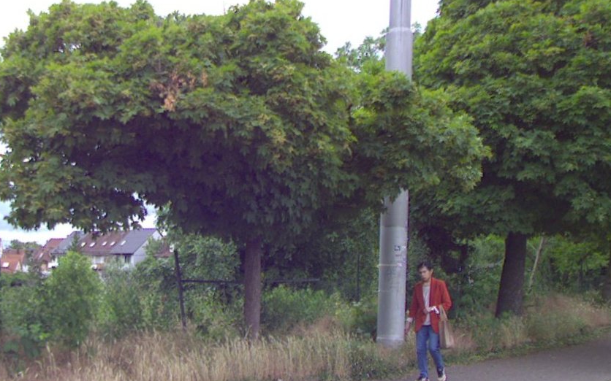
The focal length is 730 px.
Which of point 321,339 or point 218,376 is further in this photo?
point 321,339

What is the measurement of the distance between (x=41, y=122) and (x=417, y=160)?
14.2 feet

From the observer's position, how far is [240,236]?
33.0 ft

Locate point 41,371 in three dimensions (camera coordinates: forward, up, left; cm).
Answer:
(637, -163, 244)

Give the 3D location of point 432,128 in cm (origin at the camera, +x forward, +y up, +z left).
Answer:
(859, 64, -133)

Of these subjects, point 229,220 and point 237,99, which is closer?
point 237,99

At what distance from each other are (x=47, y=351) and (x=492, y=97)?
8178 millimetres

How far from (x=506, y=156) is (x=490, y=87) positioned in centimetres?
108

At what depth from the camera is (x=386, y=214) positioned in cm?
1187

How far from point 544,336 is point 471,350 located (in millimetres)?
3474

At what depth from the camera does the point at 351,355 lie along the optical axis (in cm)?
984

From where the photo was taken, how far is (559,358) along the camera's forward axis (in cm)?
1267

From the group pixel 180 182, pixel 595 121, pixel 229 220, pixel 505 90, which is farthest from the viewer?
pixel 505 90

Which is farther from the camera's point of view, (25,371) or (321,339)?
(321,339)

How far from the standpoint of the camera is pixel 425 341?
983 cm

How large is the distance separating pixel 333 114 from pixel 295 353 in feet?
10.5

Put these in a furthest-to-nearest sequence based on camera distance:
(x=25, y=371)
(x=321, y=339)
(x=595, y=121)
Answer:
(x=595, y=121)
(x=321, y=339)
(x=25, y=371)

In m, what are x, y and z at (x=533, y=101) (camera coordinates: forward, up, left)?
(12.38, 1.28, -3.38)

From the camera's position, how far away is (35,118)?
6.28 m

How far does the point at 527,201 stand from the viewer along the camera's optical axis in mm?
13399

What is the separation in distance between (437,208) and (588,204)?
7.51 ft

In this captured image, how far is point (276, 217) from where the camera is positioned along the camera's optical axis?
847 centimetres

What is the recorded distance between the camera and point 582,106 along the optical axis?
12.0m
